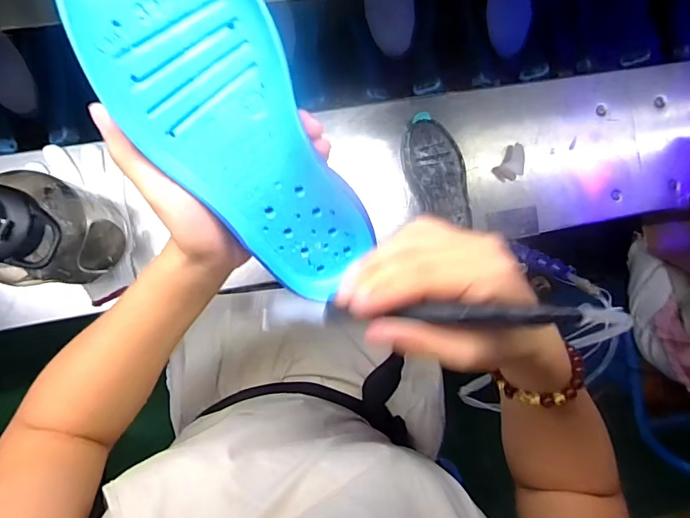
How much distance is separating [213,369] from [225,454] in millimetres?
210

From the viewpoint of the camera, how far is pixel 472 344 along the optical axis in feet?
0.764

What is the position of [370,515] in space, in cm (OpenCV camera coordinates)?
(1.3, 13.1, 23.1)

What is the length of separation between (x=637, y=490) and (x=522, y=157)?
4.628 feet

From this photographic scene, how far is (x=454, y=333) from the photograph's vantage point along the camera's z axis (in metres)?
0.232

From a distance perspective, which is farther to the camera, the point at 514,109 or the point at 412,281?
the point at 514,109

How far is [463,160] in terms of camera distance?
680 millimetres

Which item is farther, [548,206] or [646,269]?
[646,269]

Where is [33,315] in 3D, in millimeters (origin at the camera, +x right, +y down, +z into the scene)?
(-421, 77, 612)

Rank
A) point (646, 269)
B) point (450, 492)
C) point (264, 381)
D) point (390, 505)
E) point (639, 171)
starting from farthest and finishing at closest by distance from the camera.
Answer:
point (646, 269) > point (639, 171) > point (264, 381) > point (450, 492) > point (390, 505)

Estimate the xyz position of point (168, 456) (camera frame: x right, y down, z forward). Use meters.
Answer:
(-0.105, 0.118, 0.271)

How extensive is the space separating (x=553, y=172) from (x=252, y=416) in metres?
0.606

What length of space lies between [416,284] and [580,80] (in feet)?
2.352

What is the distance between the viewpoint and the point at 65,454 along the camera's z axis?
0.932 feet

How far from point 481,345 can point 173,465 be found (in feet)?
0.606

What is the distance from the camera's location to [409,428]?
1.528 ft

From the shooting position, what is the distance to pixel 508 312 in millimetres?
220

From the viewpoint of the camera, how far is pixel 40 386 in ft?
1.028

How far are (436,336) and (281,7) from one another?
1.894ft

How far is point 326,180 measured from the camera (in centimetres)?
28.9

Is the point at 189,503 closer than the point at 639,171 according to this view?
Yes

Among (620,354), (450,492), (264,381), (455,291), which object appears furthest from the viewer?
(620,354)

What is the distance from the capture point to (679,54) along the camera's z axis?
0.867 m
